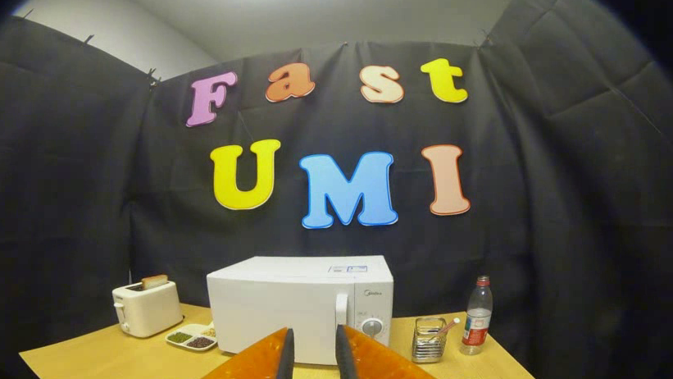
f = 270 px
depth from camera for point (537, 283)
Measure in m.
0.73 metres.

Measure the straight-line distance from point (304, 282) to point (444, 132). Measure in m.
0.85 metres.

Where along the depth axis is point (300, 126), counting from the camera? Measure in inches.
42 inches.

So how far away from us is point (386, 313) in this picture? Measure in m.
0.46 metres.

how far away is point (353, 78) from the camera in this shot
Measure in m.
1.10 metres.

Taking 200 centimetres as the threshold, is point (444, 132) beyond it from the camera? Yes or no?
No.

